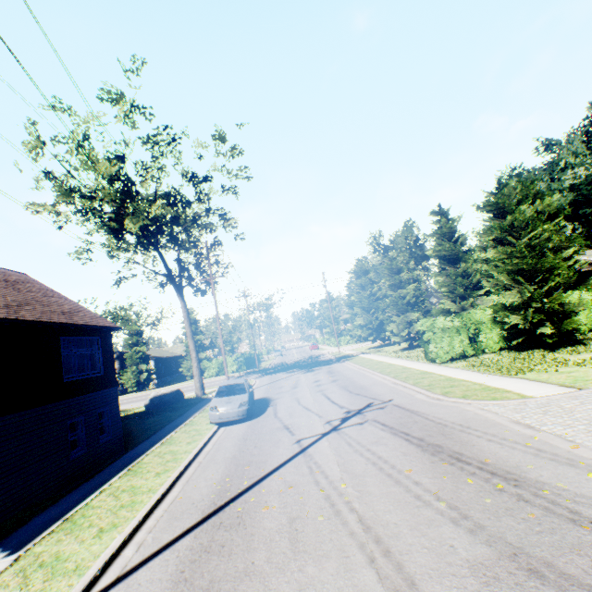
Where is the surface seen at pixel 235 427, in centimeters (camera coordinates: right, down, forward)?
(-260, 565, 1268)

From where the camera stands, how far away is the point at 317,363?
34344 millimetres

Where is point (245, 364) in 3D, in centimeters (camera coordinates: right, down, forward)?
(-747, 1021, 4384)

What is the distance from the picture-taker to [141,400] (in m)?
31.6

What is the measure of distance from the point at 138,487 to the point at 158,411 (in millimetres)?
15098

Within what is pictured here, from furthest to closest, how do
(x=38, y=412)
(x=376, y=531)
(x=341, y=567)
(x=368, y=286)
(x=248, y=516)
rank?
1. (x=368, y=286)
2. (x=38, y=412)
3. (x=248, y=516)
4. (x=376, y=531)
5. (x=341, y=567)

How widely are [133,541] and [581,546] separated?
7167mm

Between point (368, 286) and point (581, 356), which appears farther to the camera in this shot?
point (368, 286)

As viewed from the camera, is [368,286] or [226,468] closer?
[226,468]

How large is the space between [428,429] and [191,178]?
72.5ft

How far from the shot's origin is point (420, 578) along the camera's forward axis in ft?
12.0

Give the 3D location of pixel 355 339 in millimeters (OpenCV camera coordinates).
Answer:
(11848, 8542, 58781)

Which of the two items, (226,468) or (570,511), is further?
(226,468)

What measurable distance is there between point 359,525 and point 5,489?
40.3 ft

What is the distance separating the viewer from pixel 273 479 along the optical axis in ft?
23.4

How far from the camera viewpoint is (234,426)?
12.9 m

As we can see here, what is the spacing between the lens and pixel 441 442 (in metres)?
7.29

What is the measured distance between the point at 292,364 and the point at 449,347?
23.3 m

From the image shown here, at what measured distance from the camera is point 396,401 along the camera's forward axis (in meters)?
11.8

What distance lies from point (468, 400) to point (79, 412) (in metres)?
16.5

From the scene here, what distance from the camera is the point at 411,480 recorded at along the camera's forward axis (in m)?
5.87

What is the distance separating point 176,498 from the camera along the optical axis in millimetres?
7191

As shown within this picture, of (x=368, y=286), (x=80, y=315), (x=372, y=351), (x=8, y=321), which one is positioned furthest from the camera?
(x=368, y=286)
